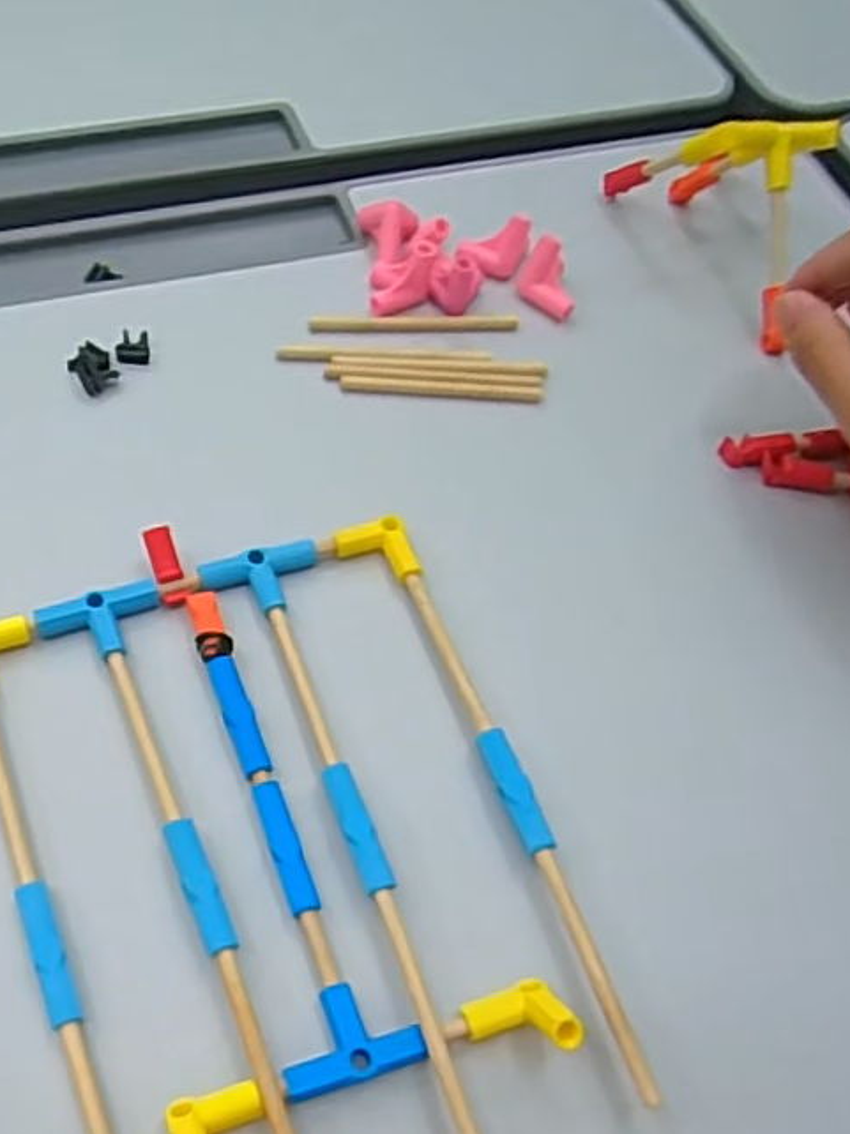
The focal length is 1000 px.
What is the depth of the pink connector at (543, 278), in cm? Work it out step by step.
Endpoints: (543, 234), (561, 323)
Actual span ≈ 3.7 cm
Span in pixels = sqrt((561 - 543)^2 + (323 - 234)^2) = 91 px
Distance from the camera = focal length * actual span / span in pixels = 1000 * 3.7 / 91 = 40.7 cm
